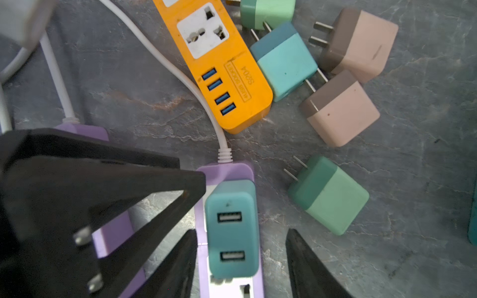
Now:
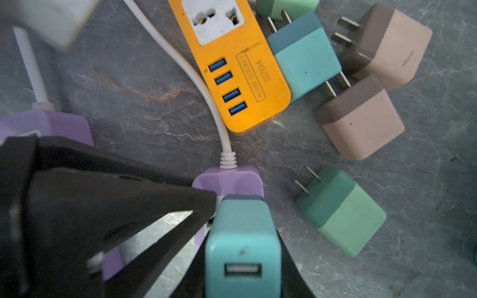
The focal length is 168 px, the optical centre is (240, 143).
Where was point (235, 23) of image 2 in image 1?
[222, 38]
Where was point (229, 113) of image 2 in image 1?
[221, 114]
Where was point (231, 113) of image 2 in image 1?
[222, 113]
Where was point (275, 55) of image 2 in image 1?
[257, 61]
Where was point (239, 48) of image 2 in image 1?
[226, 58]
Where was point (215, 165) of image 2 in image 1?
[214, 160]
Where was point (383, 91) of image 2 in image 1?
[356, 83]
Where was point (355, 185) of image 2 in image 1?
[337, 168]
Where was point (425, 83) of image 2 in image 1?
[403, 73]
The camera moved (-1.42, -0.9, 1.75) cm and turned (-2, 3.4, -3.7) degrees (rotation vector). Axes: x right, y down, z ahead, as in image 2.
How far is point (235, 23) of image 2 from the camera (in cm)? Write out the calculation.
Same point in image 1: (222, 38)
Lens distortion: small, but non-square pixels can throw off triangulation
Depth ≈ 11.5 cm
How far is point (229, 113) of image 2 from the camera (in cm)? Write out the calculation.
Same point in image 1: (221, 114)
Lens distortion: small
Corrected for the turn = (221, 114) rotated by (2, -3.4, 3.7) degrees = (213, 106)
Disparity in x = 213 - 229 = -16 px
Pixels from centre = 213 - 240 = -27 px
Depth = (focal length × move right - pixels from centre × move ahead) / disparity = (168 × (-1.42) - (-27) × 1.75) / (-16) = (-238.56 - (-47.25)) / (-16) = -191.31 / (-16) = 12.0 cm
